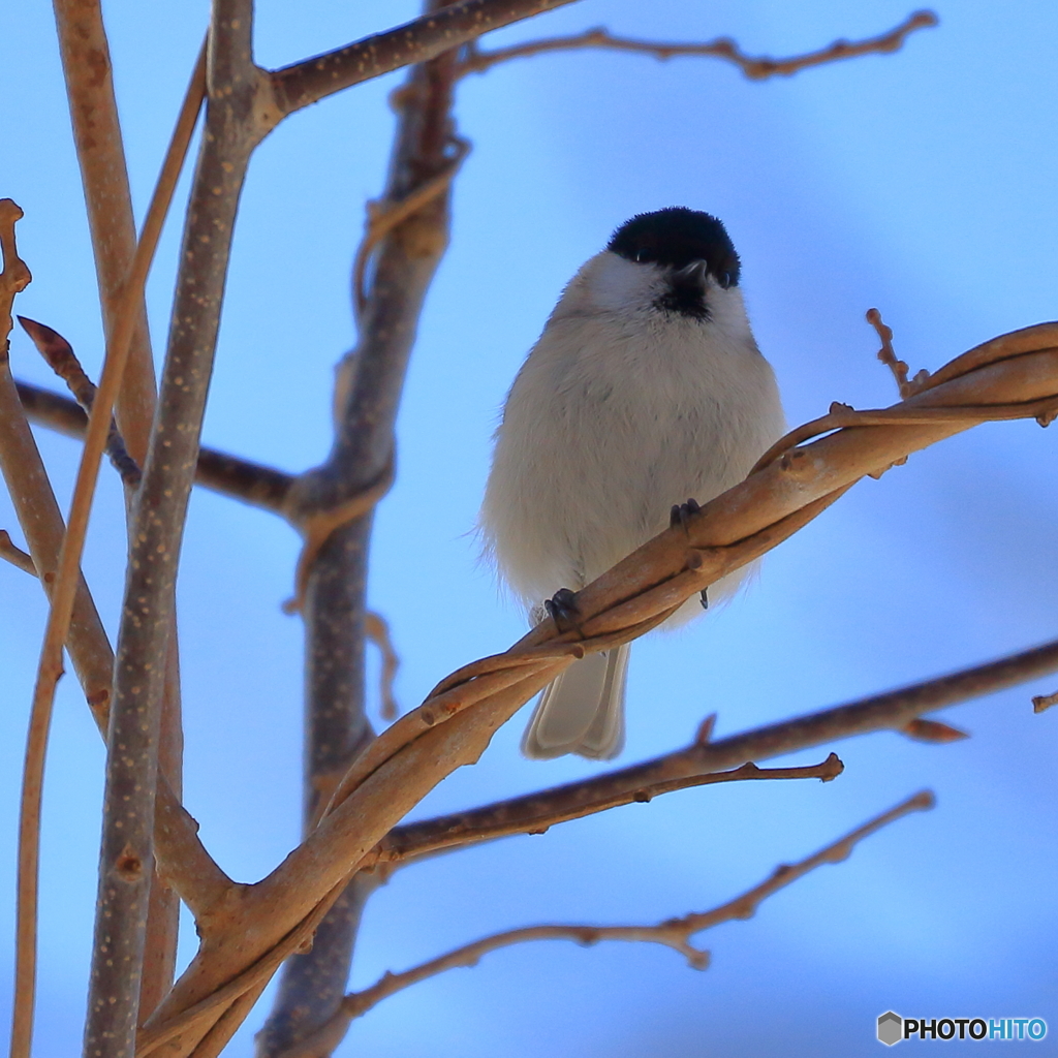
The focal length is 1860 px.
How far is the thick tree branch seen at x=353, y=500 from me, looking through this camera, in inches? about 17.9 inches
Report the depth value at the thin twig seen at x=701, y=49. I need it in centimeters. about 46.2 centimeters
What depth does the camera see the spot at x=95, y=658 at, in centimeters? about 31.7 centimeters
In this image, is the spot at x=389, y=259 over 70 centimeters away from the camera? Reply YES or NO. NO
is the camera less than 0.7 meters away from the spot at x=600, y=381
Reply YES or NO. YES
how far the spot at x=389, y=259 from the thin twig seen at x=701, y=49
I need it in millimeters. about 99 millimeters
